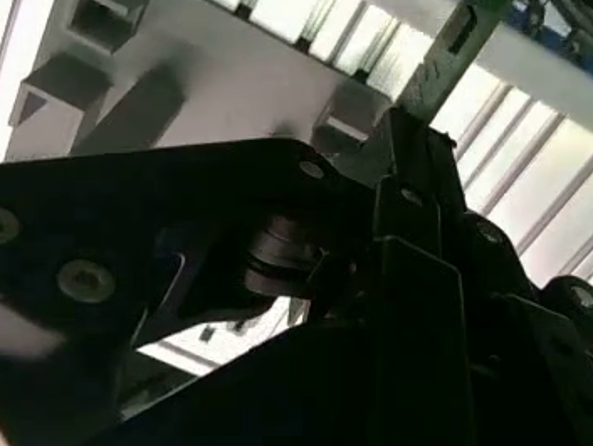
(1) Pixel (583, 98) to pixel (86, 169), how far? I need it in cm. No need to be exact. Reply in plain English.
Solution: approx 18cm
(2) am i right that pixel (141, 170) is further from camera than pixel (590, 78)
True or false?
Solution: False
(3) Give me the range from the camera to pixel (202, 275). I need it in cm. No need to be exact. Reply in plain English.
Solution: 11cm or so.
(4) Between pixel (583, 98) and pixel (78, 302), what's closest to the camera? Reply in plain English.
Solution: It looks like pixel (78, 302) is nearer.
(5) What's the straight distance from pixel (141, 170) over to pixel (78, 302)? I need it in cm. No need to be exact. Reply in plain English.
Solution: About 3cm apart.
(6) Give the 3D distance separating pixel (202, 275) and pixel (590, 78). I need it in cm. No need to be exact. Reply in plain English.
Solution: Looks like 16cm.
